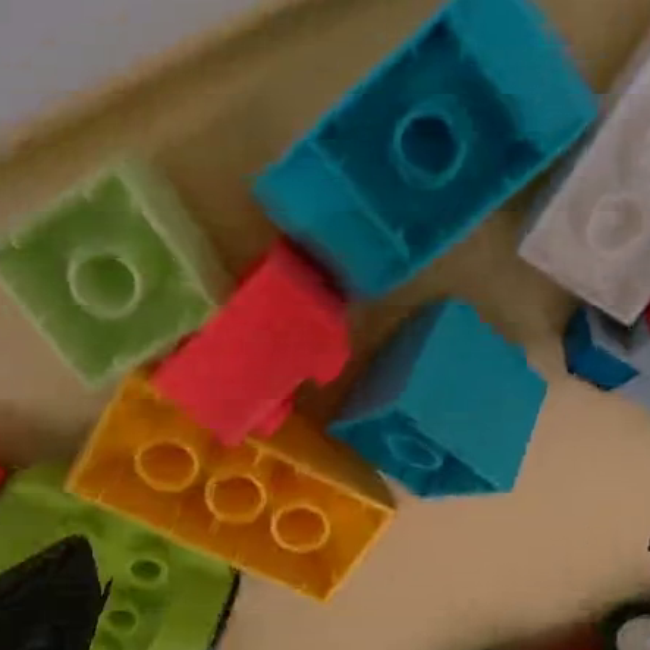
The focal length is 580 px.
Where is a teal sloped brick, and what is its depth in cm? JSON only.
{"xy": [443, 399], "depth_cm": 11.4}
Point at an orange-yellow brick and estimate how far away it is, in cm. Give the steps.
Position in the image: (236, 502)
Endpoints: (101, 420), (377, 536)
Span in the image = √((377 − 101)² + (536 − 420)²) = 299 px
Real span ≈ 6.4 cm
Distance from the camera = focal length × real span ÷ span in the image = 580 × 6.4 ÷ 299 = 12.4 cm
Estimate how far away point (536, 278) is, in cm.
13.3
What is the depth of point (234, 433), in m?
0.109
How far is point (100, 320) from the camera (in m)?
0.112
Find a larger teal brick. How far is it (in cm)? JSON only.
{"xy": [426, 143], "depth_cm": 10.4}
